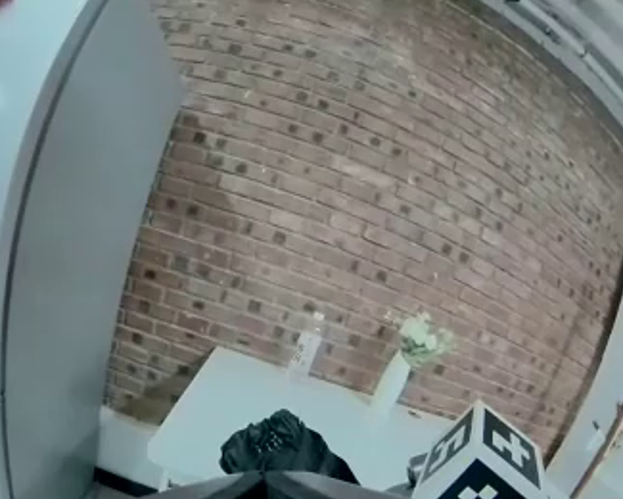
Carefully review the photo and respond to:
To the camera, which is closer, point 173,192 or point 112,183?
point 112,183

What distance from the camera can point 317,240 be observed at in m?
0.954

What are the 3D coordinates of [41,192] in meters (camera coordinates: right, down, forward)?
(-0.417, -0.121, 0.357)

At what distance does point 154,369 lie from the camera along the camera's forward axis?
2.736 ft

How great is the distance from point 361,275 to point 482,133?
74.2 cm

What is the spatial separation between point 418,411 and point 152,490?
1.101m

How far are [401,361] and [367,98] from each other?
2.849ft

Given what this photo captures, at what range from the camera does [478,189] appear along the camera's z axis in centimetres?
107.2

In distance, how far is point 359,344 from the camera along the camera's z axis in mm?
961

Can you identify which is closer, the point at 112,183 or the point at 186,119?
the point at 112,183

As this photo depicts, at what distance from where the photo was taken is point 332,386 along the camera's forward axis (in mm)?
904

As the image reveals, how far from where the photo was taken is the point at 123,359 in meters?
0.816

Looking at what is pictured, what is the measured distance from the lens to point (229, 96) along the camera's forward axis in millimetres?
935

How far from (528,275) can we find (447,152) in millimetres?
584

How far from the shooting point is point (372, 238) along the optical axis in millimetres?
987

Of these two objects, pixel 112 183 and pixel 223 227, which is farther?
pixel 223 227

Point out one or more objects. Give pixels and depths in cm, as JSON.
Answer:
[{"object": "brick wall", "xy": [407, 171], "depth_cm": 102.2}, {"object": "tall white fridge", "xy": [8, 227], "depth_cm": 29.5}]

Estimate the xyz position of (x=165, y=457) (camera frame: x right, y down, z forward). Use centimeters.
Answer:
(-20.2, 28.6, 30.2)
